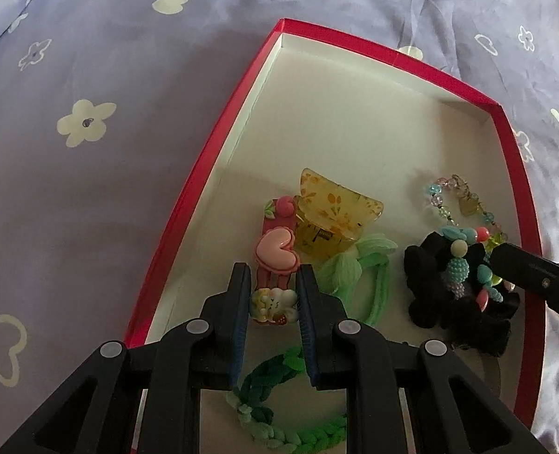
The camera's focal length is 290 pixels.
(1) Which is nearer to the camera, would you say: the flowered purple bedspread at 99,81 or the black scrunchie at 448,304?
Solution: black scrunchie
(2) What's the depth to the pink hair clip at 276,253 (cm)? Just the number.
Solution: 12.1
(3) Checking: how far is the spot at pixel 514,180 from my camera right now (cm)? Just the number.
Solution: 16.4
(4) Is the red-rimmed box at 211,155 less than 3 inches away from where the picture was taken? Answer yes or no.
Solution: no
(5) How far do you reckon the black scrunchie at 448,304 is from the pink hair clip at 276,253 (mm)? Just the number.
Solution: 89
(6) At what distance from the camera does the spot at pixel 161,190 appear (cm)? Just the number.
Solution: 14.0
